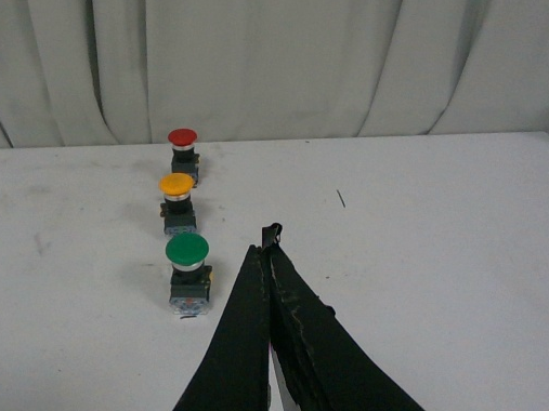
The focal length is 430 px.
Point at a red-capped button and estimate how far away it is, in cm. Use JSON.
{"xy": [182, 135], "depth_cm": 56.8}
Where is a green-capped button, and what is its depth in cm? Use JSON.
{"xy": [186, 249], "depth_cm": 37.7}
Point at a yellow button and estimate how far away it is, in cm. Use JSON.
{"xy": [174, 184], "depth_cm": 46.5}
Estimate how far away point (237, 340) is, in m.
0.070
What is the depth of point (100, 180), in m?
0.616
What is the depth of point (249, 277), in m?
0.086
